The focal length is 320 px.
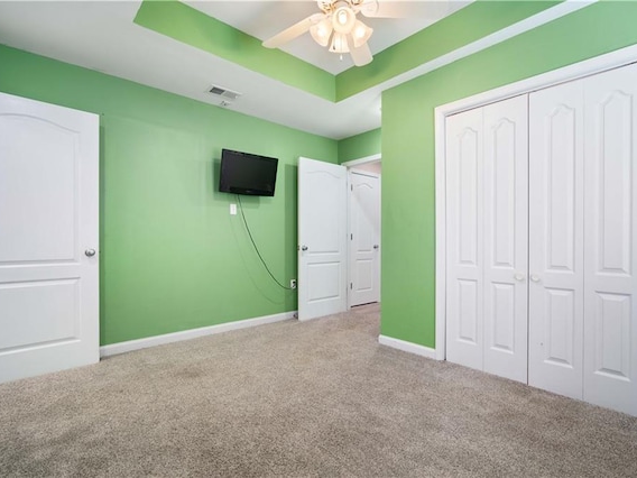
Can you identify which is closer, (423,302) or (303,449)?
(303,449)

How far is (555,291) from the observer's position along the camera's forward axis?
2148 millimetres

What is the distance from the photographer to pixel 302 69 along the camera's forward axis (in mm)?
3165

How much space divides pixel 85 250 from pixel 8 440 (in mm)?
1404

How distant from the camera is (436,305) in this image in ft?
9.04

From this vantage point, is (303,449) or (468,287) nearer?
(303,449)

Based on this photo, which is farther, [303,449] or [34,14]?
[34,14]

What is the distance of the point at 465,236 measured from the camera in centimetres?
262

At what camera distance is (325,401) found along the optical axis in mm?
2068

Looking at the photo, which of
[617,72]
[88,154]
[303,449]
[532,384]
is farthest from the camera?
[88,154]

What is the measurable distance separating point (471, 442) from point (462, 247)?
1.47 meters

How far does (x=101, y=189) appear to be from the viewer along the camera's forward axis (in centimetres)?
292

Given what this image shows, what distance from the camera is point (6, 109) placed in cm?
240

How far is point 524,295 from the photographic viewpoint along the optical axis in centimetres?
230

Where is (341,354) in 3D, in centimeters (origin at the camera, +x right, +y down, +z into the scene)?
(21, 105, 291)

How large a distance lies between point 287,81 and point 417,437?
119 inches

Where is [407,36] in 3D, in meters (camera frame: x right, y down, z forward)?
(0.78, -1.75, 2.74)

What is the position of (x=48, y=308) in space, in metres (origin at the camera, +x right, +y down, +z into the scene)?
(-2.10, 0.54, 2.56)

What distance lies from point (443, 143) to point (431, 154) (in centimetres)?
13

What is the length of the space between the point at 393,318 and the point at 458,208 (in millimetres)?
1214

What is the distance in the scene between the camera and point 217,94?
3298 millimetres

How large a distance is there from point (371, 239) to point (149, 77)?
354cm

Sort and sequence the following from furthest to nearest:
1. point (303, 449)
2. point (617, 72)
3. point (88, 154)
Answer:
point (88, 154) > point (617, 72) > point (303, 449)
